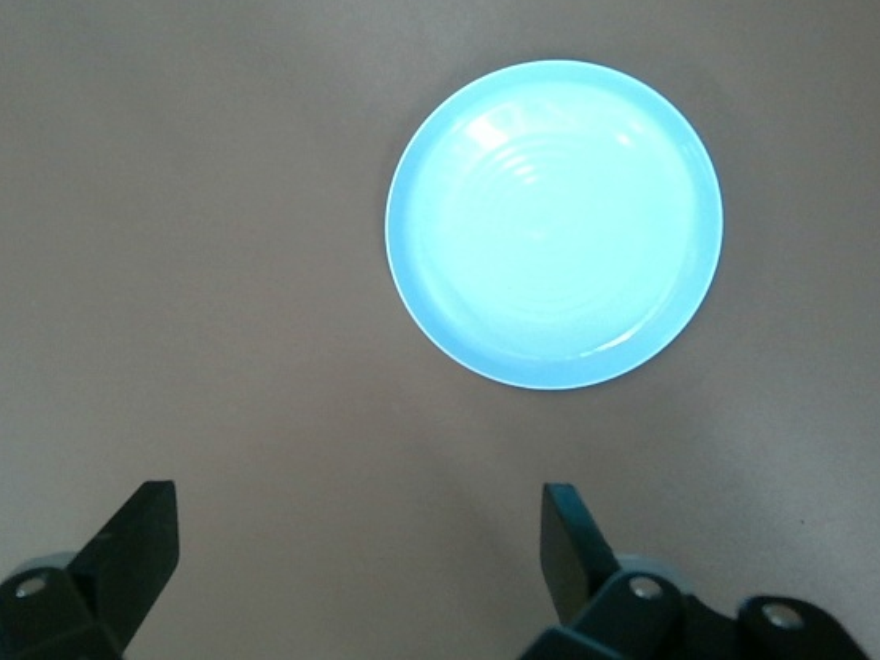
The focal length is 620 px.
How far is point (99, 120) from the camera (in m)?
0.422
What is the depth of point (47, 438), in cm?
45.0
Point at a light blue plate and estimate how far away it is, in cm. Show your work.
Pixel: (554, 211)
Edges: (387, 225), (721, 225)
Apparent size = 721 − 387 = 334 px
Real size ≈ 18.5 cm
Depth = focal length × real size ÷ apparent size = 620 × 18.5 ÷ 334 = 34.3 cm
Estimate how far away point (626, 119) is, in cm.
34.5
